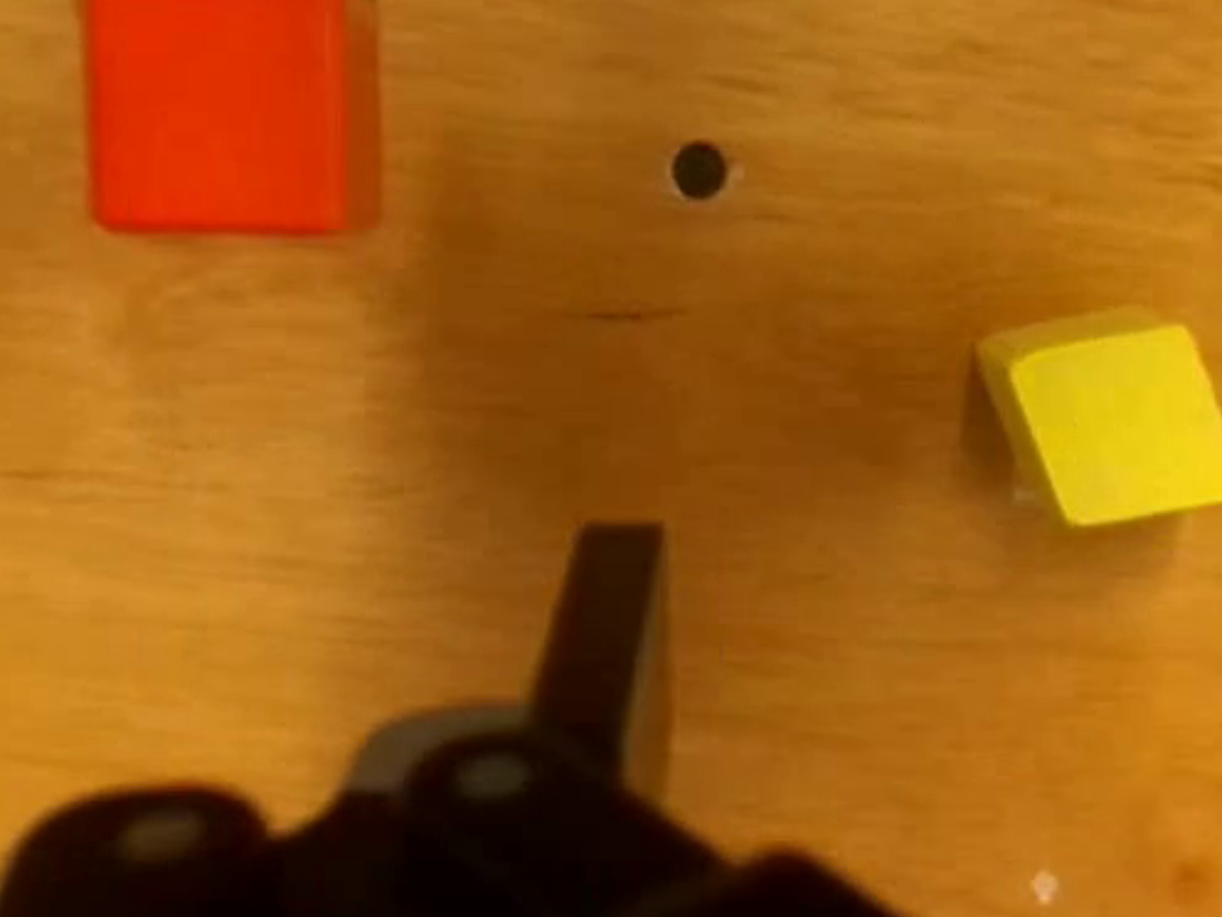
Q1. Poking the yellow block located at (1095, 380) so it moves toward the image's vertical centre line: right or left side?
A1. Right

Q2. Of the two sideways gaps around the yellow block located at (1095, 380), is the gap to the left border the smaller one?
A2. No

Q3. Facing the same way as the lens, would the orange-red block located at (230, 55) be off to your right or left?
A3. Left

